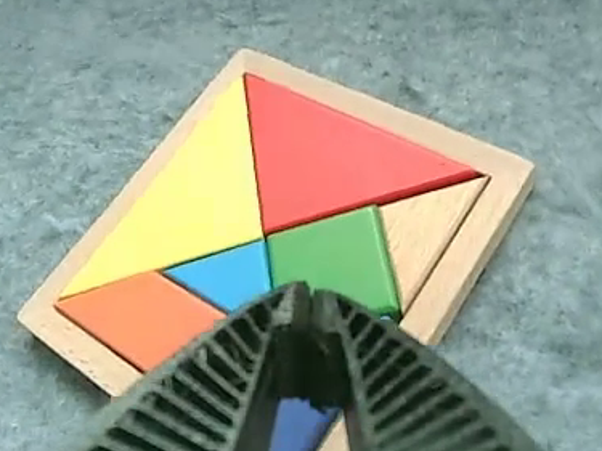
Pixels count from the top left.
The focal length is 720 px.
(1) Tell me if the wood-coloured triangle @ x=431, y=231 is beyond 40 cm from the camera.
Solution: No
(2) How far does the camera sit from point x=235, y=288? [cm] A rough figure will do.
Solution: About 22 cm
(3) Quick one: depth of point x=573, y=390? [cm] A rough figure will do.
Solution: About 18 cm
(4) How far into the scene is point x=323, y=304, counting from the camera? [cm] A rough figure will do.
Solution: About 12 cm
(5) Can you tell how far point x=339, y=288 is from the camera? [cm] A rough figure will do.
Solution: About 21 cm
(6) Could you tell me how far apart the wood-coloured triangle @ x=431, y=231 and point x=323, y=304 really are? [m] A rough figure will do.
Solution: About 0.10 m
